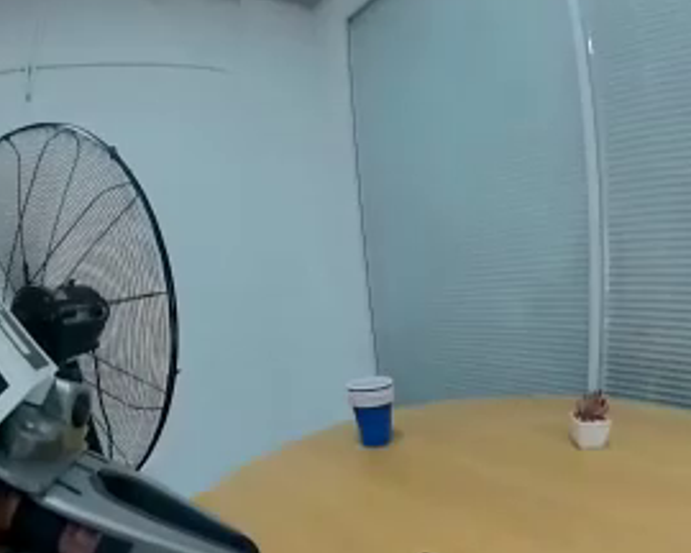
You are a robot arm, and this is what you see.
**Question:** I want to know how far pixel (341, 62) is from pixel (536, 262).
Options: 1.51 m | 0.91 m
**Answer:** 1.51 m

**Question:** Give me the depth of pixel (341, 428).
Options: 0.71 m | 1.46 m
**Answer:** 0.71 m

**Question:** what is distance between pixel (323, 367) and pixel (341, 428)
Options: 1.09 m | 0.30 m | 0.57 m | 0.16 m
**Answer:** 1.09 m

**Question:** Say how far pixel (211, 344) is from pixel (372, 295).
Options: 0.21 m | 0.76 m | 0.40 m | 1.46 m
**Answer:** 0.76 m

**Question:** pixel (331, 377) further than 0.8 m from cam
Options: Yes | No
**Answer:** Yes

